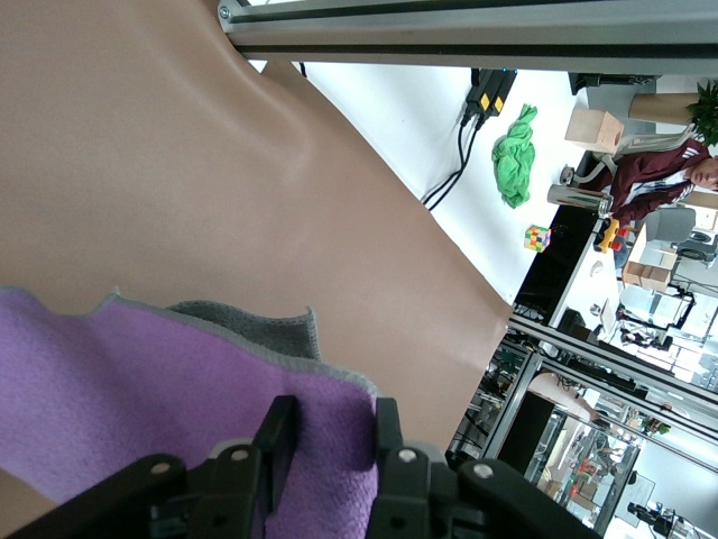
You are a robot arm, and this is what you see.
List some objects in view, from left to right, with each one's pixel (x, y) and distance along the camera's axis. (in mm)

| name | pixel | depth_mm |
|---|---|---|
| gray cloth | [295, 336] | 198 |
| green cloth | [514, 156] | 977 |
| colorful puzzle cube | [537, 238] | 1143 |
| cardboard box | [594, 130] | 1155 |
| metal cup | [599, 202] | 1161 |

